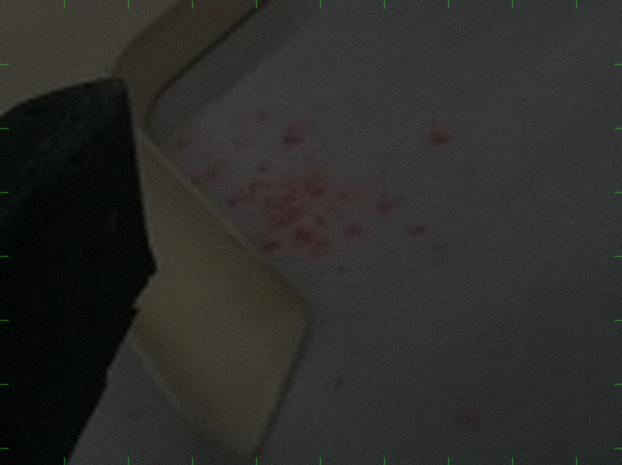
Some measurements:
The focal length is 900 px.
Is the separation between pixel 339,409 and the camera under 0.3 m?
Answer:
yes
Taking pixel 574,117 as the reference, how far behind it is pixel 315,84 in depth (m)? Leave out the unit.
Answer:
0.027
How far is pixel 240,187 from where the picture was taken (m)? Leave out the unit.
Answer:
0.191
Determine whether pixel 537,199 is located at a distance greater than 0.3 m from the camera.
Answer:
no
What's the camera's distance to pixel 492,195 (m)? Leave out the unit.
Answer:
0.169
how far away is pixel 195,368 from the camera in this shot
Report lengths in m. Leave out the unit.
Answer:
0.173
